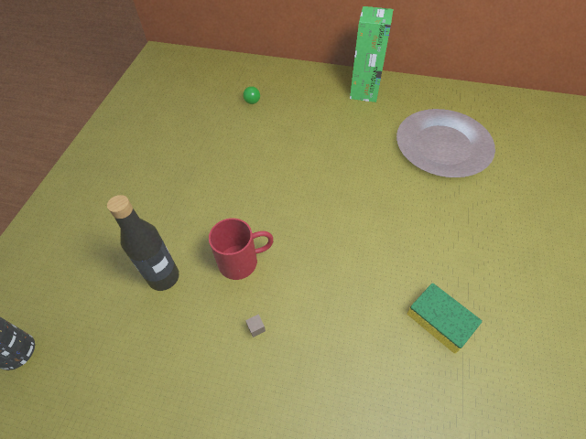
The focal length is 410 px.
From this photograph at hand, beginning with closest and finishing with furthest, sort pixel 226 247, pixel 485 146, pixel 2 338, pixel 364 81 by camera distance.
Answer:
pixel 2 338, pixel 226 247, pixel 485 146, pixel 364 81

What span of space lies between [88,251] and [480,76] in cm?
103.7

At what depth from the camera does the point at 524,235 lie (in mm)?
807

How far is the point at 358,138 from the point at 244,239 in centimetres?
39.1

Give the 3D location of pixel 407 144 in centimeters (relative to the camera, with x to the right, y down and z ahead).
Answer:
(26.6, -17.5, 94.0)

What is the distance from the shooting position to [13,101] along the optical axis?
2.299 m

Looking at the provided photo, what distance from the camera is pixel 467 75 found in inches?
42.45

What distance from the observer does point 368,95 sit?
102.8 cm

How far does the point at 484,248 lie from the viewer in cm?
79.2

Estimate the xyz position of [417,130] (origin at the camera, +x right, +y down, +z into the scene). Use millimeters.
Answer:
(297, -213, 971)

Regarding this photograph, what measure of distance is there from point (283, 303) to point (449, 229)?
367mm

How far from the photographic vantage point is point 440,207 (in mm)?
850

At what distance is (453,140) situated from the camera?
95.4cm

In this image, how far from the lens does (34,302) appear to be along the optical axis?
74.4cm

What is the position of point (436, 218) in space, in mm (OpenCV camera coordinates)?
(294, -3, 834)

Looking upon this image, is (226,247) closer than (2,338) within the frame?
No

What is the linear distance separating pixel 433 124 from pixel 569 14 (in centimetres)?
36.6

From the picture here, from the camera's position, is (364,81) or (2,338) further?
(364,81)

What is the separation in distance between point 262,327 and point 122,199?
0.305 metres

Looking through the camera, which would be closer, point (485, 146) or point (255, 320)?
point (255, 320)

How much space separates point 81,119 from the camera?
7.223ft

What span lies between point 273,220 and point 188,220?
0.177 m

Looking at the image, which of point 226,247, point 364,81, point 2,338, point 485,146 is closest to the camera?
point 2,338
